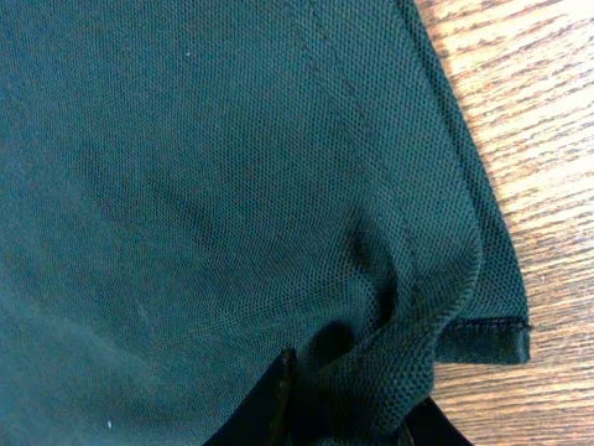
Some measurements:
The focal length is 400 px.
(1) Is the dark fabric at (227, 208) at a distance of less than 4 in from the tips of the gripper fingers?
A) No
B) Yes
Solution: B) Yes
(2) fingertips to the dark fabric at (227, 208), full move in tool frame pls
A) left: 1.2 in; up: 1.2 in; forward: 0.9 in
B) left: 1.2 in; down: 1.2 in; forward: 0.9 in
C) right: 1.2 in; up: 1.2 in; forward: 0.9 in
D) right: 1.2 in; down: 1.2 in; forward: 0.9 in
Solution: A) left: 1.2 in; up: 1.2 in; forward: 0.9 in
